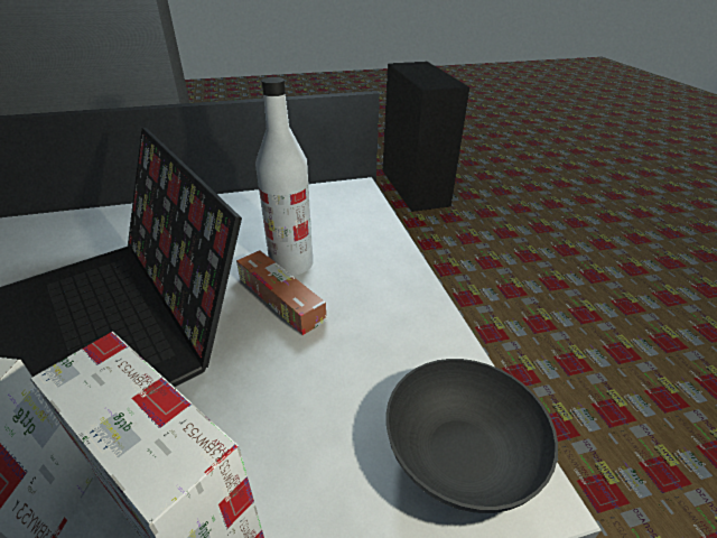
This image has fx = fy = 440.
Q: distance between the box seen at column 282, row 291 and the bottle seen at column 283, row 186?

153mm

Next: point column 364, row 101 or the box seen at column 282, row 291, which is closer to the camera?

The box seen at column 282, row 291

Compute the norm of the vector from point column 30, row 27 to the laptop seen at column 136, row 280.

1033mm

